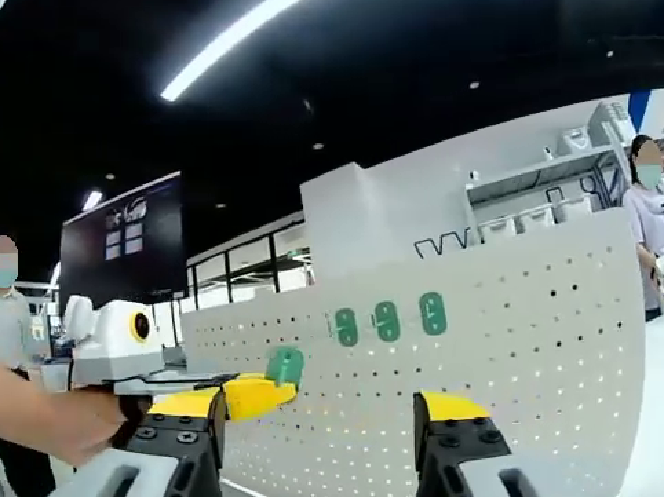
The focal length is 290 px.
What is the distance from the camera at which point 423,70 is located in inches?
79.37

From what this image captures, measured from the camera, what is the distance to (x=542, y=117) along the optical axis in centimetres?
214.2

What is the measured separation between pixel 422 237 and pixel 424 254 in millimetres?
161

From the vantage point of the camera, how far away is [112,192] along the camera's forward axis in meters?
2.525

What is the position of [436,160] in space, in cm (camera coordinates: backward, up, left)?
(-272.7, 89.0, -105.7)

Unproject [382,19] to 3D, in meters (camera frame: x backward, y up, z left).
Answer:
(-1.560, 1.602, -0.382)

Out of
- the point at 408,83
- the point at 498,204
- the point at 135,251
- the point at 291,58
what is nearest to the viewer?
the point at 135,251

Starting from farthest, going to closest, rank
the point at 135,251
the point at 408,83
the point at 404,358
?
the point at 408,83
the point at 135,251
the point at 404,358

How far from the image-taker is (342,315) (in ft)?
1.108

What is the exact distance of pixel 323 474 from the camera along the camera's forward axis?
1.059 ft

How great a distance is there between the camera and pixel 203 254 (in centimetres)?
496.0

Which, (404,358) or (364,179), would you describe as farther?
(364,179)

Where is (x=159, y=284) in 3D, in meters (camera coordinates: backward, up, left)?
(-0.645, -0.089, 0.438)

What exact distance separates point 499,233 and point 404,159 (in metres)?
1.396

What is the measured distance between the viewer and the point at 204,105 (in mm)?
2080

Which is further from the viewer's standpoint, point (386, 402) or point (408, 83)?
point (408, 83)

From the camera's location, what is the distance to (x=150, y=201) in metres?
0.698

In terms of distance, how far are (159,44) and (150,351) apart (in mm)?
2092

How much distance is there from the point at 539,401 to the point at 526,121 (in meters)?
3.023

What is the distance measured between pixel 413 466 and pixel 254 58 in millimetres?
2347

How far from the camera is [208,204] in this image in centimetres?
349.8

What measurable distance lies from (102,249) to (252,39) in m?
1.751
